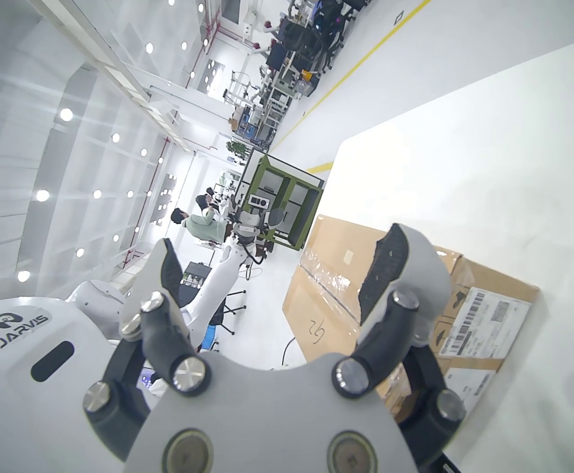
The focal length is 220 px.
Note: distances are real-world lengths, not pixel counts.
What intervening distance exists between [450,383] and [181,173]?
719.6 cm

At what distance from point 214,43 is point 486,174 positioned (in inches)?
309.32

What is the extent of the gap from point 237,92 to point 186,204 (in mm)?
3605

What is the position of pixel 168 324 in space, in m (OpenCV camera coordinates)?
(-0.036, 0.031, 0.069)

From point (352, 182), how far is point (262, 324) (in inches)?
96.38

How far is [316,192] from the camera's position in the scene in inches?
85.32

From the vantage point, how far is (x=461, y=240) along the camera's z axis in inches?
12.78

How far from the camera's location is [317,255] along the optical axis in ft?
1.377

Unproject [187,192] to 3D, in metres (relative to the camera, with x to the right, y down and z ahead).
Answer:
(-2.784, -1.162, 6.460)

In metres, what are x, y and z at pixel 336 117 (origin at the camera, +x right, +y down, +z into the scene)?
(0.787, -1.551, 2.852)

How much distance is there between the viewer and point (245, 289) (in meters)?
4.019

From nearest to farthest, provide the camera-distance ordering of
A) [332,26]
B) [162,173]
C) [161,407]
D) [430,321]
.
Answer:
[161,407] < [430,321] < [332,26] < [162,173]

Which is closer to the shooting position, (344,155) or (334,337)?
(334,337)

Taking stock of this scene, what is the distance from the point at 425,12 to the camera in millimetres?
1680

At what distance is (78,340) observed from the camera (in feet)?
0.979

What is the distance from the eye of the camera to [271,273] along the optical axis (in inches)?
119.79

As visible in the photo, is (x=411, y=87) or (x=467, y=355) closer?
(x=467, y=355)

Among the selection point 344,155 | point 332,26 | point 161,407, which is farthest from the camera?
point 332,26

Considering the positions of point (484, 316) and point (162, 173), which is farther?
point (162, 173)

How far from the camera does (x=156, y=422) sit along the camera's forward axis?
46 mm

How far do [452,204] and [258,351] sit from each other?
2.598 m

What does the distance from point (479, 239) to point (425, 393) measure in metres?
0.352

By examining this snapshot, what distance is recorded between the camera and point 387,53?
84.11 inches
